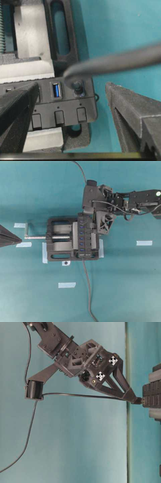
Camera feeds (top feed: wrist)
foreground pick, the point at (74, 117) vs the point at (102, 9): point at (74, 117)
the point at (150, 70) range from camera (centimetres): 27
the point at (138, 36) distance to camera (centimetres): 28
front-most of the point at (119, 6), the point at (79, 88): point at (79, 88)
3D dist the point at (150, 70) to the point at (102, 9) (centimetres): 10
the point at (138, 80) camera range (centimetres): 27
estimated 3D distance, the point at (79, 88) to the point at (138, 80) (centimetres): 10
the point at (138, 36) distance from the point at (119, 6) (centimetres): 5
